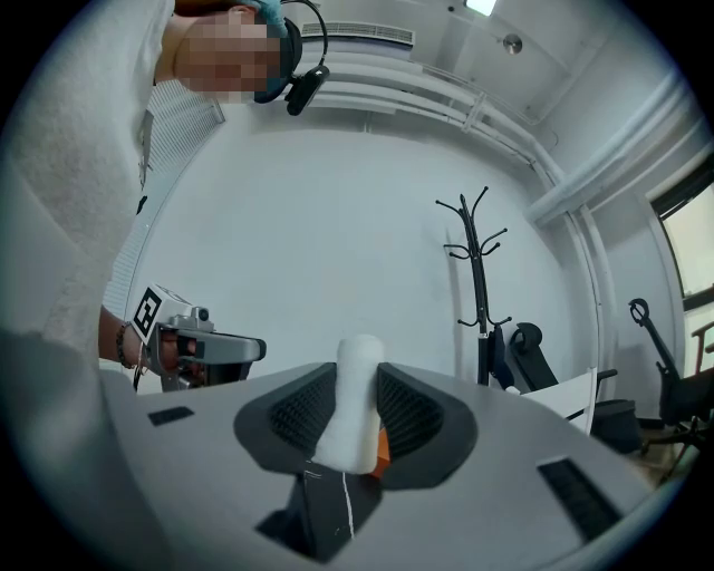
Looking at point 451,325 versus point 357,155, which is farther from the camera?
point 357,155

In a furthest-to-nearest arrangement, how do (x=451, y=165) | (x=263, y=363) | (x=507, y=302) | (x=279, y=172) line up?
(x=451, y=165) → (x=279, y=172) → (x=507, y=302) → (x=263, y=363)

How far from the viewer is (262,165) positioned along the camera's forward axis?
1010mm

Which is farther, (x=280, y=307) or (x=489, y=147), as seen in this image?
(x=489, y=147)

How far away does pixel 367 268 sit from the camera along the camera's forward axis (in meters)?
0.870

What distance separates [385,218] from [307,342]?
0.812 m

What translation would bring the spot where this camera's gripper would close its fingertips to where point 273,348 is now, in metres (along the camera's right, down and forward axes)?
(-0.393, 0.266, 0.609)

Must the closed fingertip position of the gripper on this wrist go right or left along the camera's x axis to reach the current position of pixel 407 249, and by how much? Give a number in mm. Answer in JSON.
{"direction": "right", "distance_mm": 286}

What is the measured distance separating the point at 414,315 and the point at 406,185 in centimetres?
87.9

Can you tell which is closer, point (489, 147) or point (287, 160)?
point (287, 160)

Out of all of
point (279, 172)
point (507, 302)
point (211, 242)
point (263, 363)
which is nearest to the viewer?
point (263, 363)

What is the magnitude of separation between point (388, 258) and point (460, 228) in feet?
1.941

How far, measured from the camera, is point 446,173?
3.841 feet

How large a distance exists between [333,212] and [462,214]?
0.735 meters

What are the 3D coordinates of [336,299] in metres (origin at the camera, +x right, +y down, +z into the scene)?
(-0.109, 0.089, 0.812)

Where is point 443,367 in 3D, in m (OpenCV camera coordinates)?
(0.443, 0.452, 0.768)

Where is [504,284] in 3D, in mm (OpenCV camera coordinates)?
(1008, 26, 946)

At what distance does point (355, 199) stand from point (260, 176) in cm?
71.1

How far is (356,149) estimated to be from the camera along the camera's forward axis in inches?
44.52

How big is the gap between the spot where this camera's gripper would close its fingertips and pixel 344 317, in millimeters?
699

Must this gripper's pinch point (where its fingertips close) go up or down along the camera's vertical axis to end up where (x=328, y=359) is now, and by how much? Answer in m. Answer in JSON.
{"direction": "down", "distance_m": 0.312}

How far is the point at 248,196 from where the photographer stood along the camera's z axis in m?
0.924

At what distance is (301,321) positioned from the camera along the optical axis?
2.511ft

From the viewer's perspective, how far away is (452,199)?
1.087 metres

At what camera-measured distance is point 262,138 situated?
110.8 cm

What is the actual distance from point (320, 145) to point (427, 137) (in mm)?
1082

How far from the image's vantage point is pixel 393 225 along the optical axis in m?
0.958
